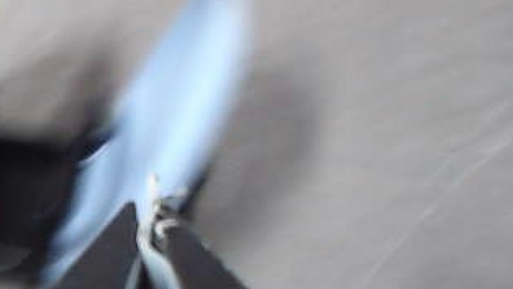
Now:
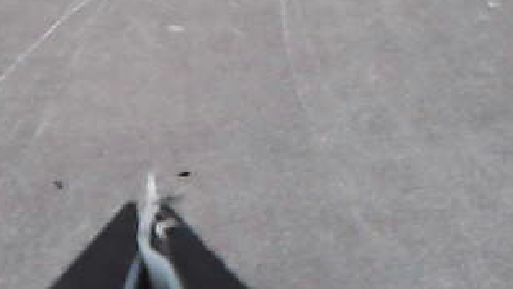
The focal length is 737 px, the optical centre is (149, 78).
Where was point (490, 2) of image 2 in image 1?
out of view
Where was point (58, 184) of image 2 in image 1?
out of view
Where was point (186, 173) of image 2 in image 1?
out of view
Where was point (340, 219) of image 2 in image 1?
out of view
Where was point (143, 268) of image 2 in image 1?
on the gripper
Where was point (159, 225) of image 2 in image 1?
on the gripper
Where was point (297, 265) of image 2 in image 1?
out of view
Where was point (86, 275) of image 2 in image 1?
on the gripper
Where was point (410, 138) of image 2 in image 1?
out of view
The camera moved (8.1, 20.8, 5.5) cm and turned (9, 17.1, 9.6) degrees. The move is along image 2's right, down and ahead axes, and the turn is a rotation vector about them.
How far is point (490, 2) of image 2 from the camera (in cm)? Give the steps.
In image 1: out of view, so can't triangulate
Estimated depth ≈ 43.5 cm
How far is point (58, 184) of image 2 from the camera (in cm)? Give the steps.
In image 1: out of view, so can't triangulate
Estimated depth ≈ 30.7 cm
